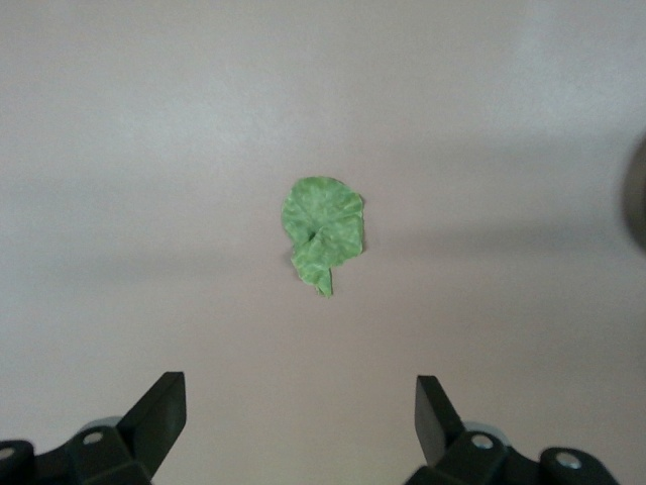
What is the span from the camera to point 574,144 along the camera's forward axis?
1.389 ft

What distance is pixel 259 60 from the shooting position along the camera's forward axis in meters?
0.432

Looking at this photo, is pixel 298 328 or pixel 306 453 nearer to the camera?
pixel 298 328

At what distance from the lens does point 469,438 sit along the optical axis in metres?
0.109

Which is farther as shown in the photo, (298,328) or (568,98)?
(298,328)

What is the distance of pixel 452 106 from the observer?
426 millimetres

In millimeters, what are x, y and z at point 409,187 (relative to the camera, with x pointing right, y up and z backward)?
(96, 69, -453)

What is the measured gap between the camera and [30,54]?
45.5 centimetres

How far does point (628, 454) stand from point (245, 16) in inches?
28.42

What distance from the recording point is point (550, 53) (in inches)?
15.85

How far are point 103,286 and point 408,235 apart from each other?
16.13 inches

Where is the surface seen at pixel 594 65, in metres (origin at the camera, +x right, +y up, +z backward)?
(0.277, 0.188, -0.402)

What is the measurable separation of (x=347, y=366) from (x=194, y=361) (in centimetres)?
21.4

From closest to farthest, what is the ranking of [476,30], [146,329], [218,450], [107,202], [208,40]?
[476,30] → [208,40] → [107,202] → [146,329] → [218,450]

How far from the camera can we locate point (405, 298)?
0.489 metres

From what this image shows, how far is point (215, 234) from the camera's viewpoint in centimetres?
49.1
